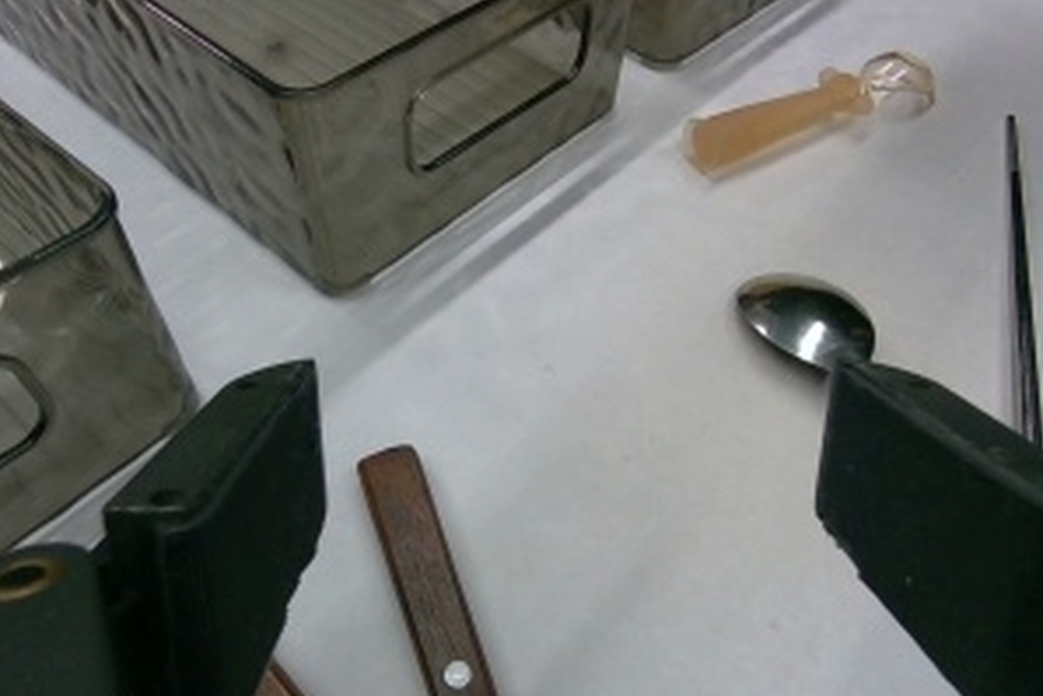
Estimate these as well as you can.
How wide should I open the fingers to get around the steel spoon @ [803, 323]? To grasp the steel spoon @ [803, 323], the gripper must open about 4.3cm.
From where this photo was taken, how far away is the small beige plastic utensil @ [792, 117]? Looking through the camera, the small beige plastic utensil @ [792, 117] is about 29.2cm away.
